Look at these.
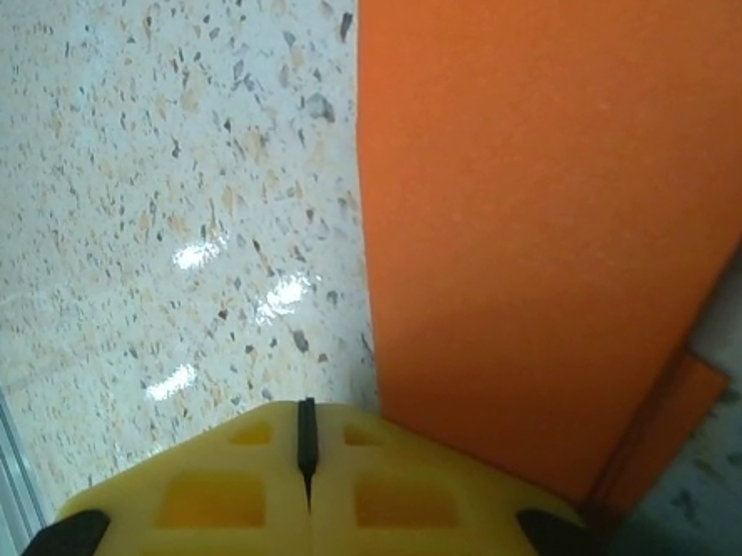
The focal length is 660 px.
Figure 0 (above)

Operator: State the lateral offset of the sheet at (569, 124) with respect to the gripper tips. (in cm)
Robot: 2.3 centimeters to the right.
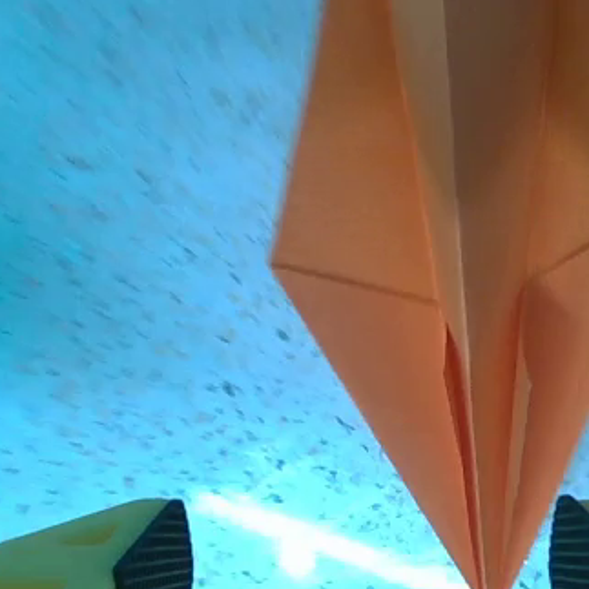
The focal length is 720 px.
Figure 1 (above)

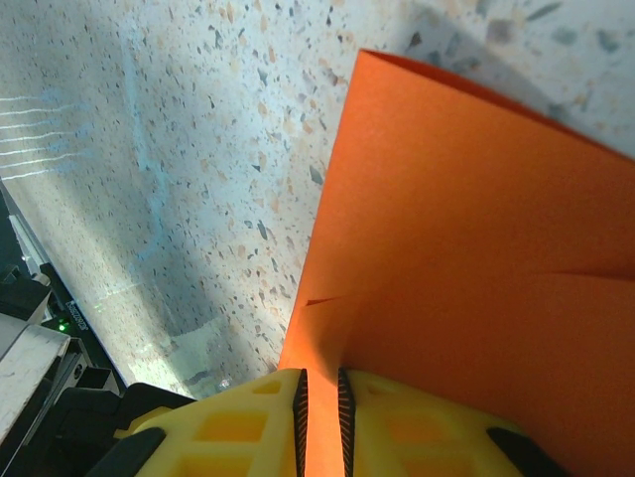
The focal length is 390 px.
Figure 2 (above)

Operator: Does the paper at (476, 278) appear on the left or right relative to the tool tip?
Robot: Right.
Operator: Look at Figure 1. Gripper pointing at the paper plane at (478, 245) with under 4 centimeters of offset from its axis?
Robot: Yes.
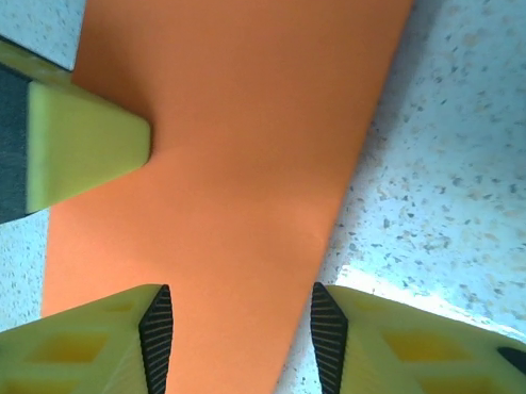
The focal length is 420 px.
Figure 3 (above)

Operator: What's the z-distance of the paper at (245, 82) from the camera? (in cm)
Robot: 12.7 centimeters.
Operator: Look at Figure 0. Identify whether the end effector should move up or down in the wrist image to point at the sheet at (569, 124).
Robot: Up.
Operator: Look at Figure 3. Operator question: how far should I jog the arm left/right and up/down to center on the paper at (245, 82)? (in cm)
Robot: 0.1 centimeters to the right and 3.4 centimeters up.
